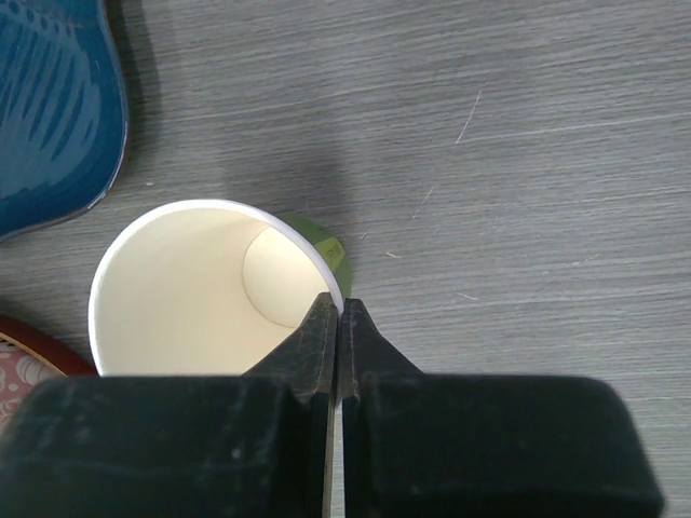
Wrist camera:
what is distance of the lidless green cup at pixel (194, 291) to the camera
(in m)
I'd say 0.182 meters.

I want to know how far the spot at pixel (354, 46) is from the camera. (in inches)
Around 8.4 inches.

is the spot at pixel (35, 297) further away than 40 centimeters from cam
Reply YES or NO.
NO

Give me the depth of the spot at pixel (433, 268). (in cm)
It's about 23.4 centimeters away.

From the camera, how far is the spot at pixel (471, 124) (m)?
Maybe 0.215 meters.

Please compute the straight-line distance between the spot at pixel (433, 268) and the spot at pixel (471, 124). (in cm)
Close to 7.8 centimeters.

